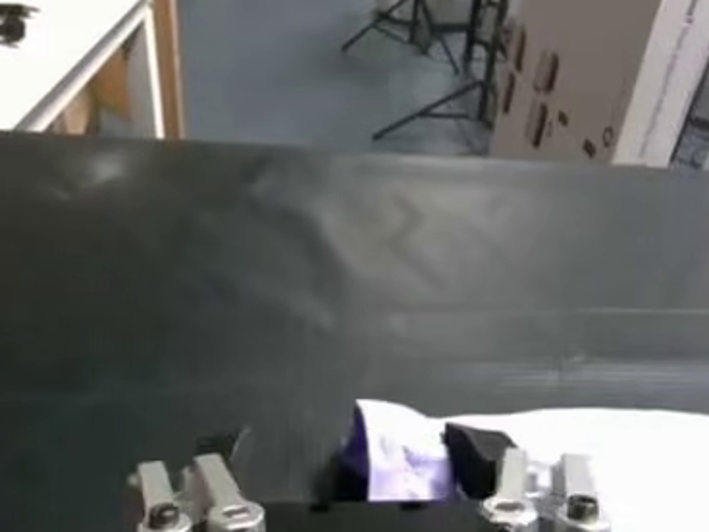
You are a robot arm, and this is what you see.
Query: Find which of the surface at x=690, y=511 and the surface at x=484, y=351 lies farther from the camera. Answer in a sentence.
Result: Seen from the camera, of the surface at x=690, y=511 and the surface at x=484, y=351 the further one is the surface at x=484, y=351.
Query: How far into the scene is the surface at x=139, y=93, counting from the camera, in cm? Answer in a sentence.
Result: The surface at x=139, y=93 sits 93.8 cm from the camera.
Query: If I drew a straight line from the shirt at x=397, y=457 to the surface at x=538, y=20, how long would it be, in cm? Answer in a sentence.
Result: The 3D distance between the shirt at x=397, y=457 and the surface at x=538, y=20 comes to 151.8 cm.
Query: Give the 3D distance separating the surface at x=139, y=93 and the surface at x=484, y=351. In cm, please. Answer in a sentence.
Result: A string stretched from the surface at x=139, y=93 to the surface at x=484, y=351 would measure 81.8 cm.
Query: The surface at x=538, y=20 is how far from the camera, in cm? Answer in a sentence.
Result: Judging by eye, the surface at x=538, y=20 is 153.7 cm from the camera.
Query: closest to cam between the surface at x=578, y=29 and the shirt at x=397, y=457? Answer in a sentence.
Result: Of the shirt at x=397, y=457 and the surface at x=578, y=29, the one nearer the lens is the shirt at x=397, y=457.
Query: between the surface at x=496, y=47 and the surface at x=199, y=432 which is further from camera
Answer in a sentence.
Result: Of the surface at x=496, y=47 and the surface at x=199, y=432, the one farther from the camera is the surface at x=496, y=47.
